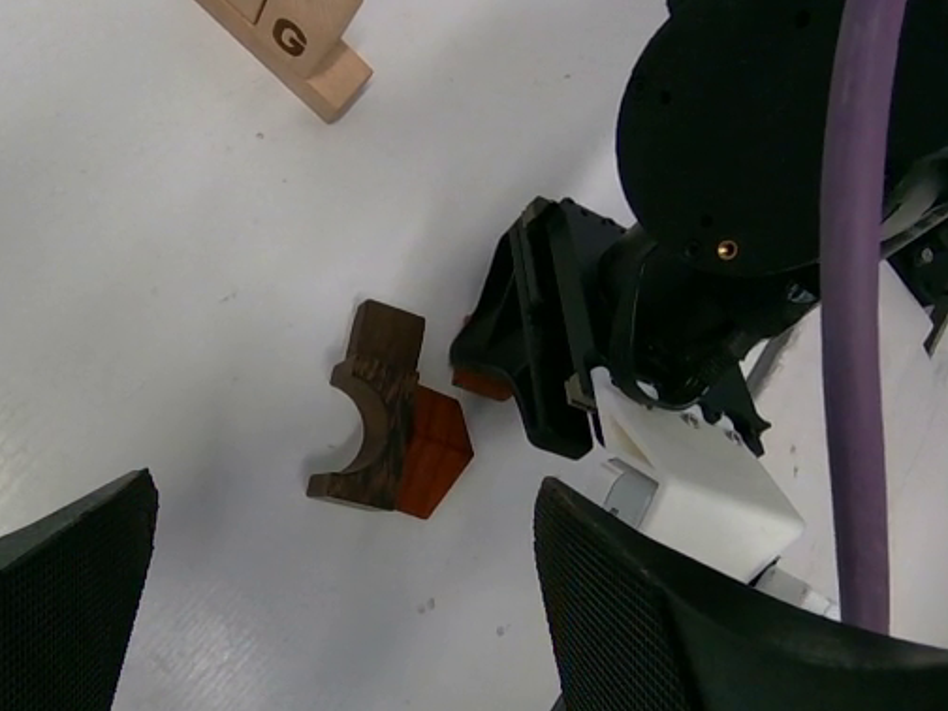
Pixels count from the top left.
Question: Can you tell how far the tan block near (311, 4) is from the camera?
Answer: 11.7 inches.

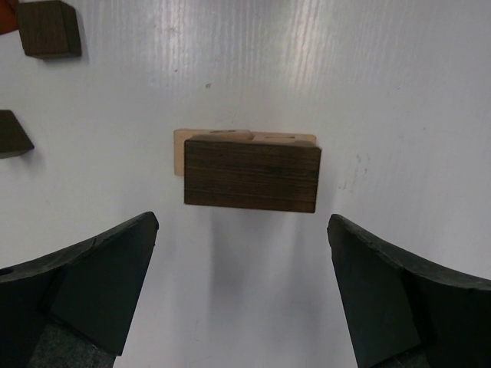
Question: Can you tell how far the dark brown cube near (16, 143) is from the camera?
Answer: 7.8 inches.

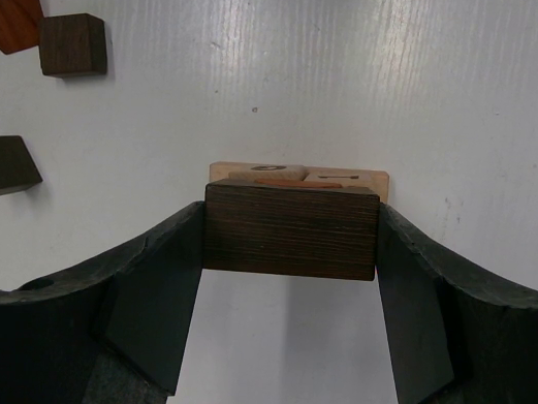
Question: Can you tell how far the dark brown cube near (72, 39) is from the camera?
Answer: 8.1 inches.

